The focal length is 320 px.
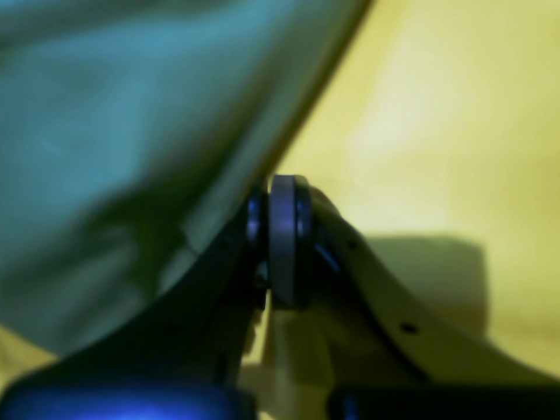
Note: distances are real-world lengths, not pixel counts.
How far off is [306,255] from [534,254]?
8.3 centimetres

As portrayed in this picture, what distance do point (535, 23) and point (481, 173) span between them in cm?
5.7

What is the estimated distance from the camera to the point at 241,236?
0.284ft

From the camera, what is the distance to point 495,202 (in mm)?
114

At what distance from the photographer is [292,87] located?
0.121 metres

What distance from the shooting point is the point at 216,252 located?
81 mm

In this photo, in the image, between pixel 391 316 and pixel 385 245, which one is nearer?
pixel 391 316

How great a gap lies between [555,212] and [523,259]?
20mm

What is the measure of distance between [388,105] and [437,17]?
1.45 inches

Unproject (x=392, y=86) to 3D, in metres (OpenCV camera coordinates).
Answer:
(0.043, -0.048, 0.122)

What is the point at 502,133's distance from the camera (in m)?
0.114

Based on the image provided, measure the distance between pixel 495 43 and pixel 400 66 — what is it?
0.111 feet

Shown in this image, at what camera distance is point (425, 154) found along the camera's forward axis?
0.119m

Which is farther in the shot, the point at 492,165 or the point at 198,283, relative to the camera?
the point at 492,165

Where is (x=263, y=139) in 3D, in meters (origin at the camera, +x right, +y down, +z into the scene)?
(-0.006, -0.027, 0.125)

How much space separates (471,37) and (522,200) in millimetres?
63

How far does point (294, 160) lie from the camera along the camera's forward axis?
127mm

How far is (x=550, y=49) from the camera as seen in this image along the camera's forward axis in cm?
11.0

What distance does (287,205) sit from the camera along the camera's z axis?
9.4cm

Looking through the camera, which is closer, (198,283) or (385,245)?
(198,283)

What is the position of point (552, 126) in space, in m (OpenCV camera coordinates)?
(0.096, -0.029, 0.110)
